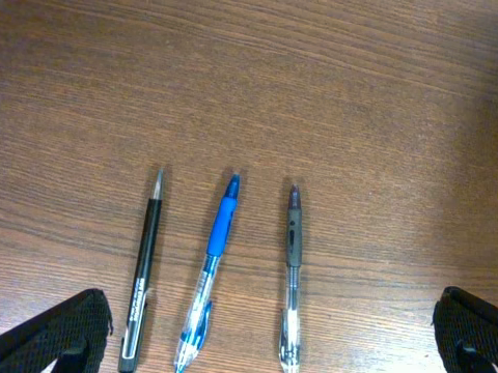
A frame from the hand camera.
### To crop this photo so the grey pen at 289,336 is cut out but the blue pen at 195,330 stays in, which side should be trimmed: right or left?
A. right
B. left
A.

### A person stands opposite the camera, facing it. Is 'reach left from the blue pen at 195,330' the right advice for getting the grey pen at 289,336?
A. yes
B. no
A.

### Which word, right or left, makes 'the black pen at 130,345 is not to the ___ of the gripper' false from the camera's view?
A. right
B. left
B.

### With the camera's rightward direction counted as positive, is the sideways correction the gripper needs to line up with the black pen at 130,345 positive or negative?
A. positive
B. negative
B.

